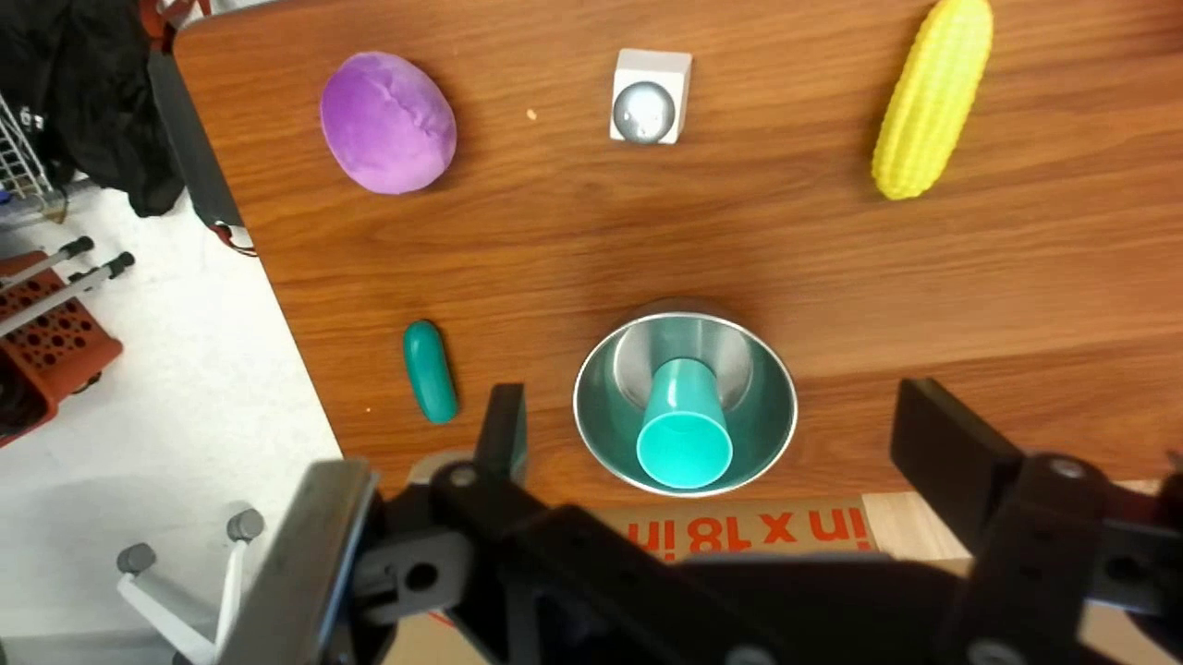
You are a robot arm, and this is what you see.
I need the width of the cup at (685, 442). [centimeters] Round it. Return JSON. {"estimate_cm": 5}
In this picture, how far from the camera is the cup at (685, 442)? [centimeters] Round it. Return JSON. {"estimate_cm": 36}
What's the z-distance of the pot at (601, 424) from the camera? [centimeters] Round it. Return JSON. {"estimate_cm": 40}
